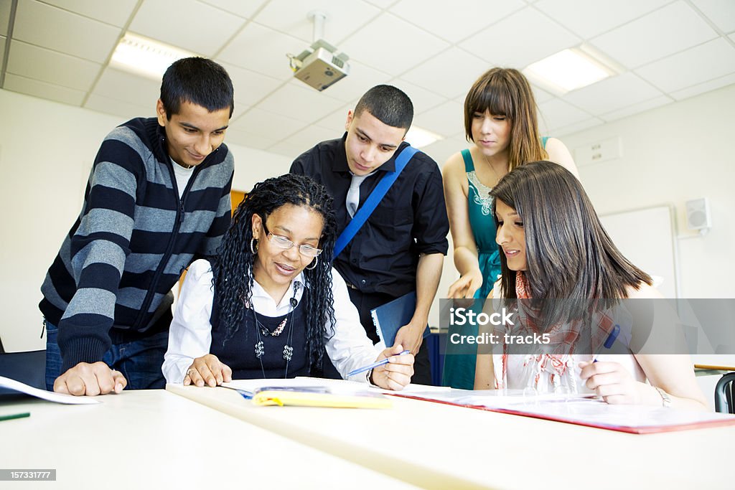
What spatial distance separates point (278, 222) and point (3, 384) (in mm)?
884

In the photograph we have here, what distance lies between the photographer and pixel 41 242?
415cm

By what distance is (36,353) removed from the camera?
1.27 meters

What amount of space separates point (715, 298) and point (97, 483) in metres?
4.51

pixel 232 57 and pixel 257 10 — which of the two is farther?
pixel 232 57

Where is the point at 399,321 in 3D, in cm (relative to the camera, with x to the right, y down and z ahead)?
(10, 25, 164)

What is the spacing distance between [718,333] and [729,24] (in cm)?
216

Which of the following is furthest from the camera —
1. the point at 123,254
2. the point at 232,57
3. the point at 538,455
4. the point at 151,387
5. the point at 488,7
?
the point at 232,57

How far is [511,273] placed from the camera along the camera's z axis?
1.31 m

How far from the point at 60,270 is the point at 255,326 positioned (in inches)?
22.1

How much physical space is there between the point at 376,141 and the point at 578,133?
3817 millimetres

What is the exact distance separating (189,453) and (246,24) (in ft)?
10.4

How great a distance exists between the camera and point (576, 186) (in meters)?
1.18

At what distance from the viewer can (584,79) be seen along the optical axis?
3801 millimetres

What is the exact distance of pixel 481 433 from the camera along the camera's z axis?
53 centimetres

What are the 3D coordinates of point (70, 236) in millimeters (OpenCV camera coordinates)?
(-818, -24, 1389)

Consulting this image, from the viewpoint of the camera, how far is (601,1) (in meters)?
2.86

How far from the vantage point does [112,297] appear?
1080mm

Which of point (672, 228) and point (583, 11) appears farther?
point (672, 228)

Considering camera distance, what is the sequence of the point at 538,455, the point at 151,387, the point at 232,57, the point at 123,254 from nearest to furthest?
1. the point at 538,455
2. the point at 123,254
3. the point at 151,387
4. the point at 232,57

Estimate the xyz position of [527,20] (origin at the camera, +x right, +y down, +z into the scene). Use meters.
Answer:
(0.97, -1.36, 3.04)

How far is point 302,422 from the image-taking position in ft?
1.92

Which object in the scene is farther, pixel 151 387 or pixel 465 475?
pixel 151 387
